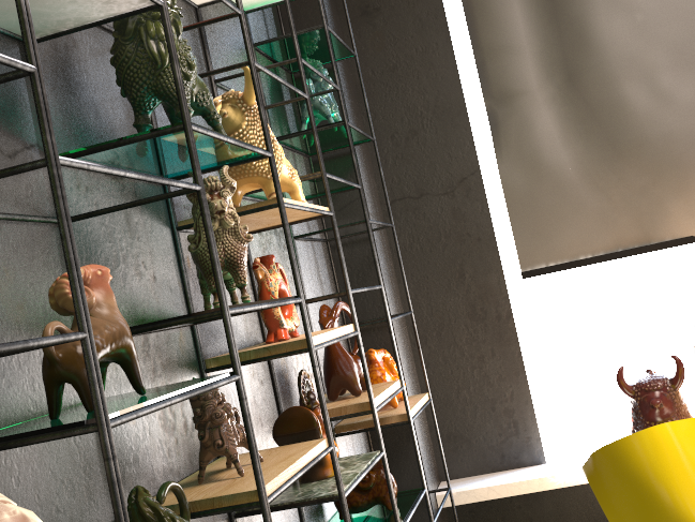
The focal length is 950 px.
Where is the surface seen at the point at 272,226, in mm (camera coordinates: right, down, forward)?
(-211, -97, 2670)

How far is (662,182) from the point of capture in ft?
12.1

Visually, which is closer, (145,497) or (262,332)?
(145,497)

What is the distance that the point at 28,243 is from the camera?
159 cm

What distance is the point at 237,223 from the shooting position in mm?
1886

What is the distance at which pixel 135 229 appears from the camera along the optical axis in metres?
2.01

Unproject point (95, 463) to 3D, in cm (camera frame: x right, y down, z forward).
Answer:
(-44, 35, 166)

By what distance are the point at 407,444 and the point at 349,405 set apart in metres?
1.05

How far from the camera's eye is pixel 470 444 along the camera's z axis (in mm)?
3874

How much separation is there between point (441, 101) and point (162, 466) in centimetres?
238

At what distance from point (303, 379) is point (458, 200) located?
1645 millimetres

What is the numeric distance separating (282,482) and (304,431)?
1.68 ft

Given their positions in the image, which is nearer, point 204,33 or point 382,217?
point 204,33

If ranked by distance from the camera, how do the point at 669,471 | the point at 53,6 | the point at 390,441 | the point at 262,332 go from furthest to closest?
the point at 390,441, the point at 262,332, the point at 669,471, the point at 53,6

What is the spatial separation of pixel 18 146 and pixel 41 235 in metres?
0.16

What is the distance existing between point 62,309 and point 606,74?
281 cm

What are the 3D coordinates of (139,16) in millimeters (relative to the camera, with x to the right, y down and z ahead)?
(-399, -469, 1813)

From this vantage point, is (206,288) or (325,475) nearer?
(206,288)

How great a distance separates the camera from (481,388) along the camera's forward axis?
386cm

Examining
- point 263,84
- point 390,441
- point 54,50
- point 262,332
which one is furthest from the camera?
point 390,441

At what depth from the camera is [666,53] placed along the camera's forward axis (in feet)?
12.1

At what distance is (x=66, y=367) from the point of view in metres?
1.33

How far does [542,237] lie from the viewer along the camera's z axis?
12.5 ft
